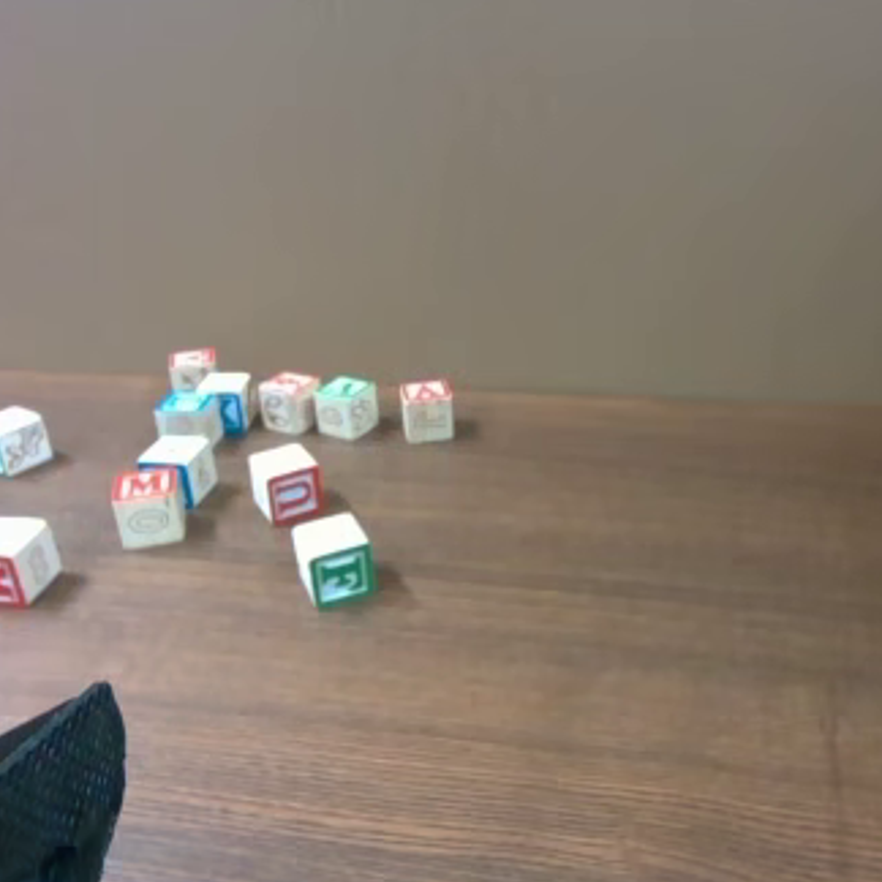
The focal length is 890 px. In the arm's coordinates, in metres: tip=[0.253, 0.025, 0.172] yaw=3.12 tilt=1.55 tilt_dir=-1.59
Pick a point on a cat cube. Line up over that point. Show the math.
Cat cube: at (9, 559)
Going straight down, the gripper lands: below the image
Offset right in the image ~ -0.251 m
Offset up in the image ~ 0.264 m
Image right, in the arm's axes = (cos(yaw), sin(yaw)) = (cos(3.12), sin(3.12)) = (-1.000, 0.022)
Image up, in the arm's axes = (-sin(yaw), cos(yaw)) = (-0.022, -1.000)
Move = offset right * image right + offset up * image up = -0.251 * (-1.000, 0.022) + 0.264 * (-0.022, -1.000) = (0.245, -0.270) m
Goal = tip + move = (0.253, 0.025) + (0.245, -0.270) = (0.498, -0.245) m
Distance to move = sqrt(0.245**2 + (-0.270)**2) = 0.365 m
Lined up before the move (within 0.02 m)? 0.365 >= 0.02, so no
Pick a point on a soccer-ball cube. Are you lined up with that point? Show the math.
Soccer-ball cube: at (142, 491)
Going straight down, the gripper lands: below the image
Offset right in the image ~ -0.213 m
Offset up in the image ~ 0.322 m
Image right, in the arm's axes = (cos(yaw), sin(yaw)) = (cos(3.12), sin(3.12)) = (-1.000, 0.022)
Image up, in the arm's axes = (-sin(yaw), cos(yaw)) = (-0.022, -1.000)
Move = offset right * image right + offset up * image up = -0.213 * (-1.000, 0.022) + 0.322 * (-0.022, -1.000) = (0.206, -0.327) m
Goal = tip + move = (0.253, 0.025) + (0.206, -0.327) = (0.459, -0.302) m
Distance to move = sqrt(0.206**2 + (-0.327)**2) = 0.386 m
Lined up (within 0.02 m)? 0.386 >= 0.02, so no
